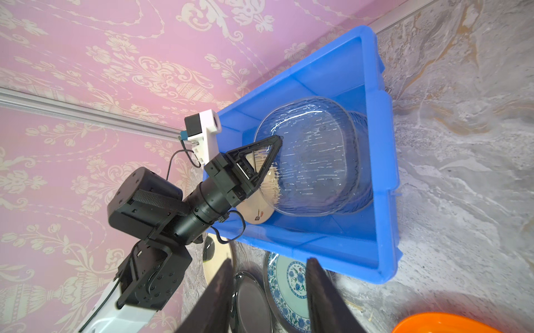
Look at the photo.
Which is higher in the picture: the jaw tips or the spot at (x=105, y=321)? The jaw tips are higher in the picture.
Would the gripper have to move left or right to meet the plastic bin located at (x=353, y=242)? Pretty sure it's right.
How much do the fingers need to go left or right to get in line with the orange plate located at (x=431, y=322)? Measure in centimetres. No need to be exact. Around 17 centimetres to the right.
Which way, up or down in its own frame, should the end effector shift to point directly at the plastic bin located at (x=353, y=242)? For pointing at the plastic bin located at (x=353, y=242), the required vertical shift in the tool frame is down.
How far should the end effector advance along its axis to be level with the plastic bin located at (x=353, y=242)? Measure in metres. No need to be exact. Approx. 0.12 metres.
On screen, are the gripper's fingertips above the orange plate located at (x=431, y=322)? Yes.
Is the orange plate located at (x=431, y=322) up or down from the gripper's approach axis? To aim directly at the orange plate located at (x=431, y=322), the end effector must shift, in its own frame, down.
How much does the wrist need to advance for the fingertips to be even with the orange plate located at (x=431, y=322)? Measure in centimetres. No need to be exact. The orange plate located at (x=431, y=322) is 4 centimetres ahead.
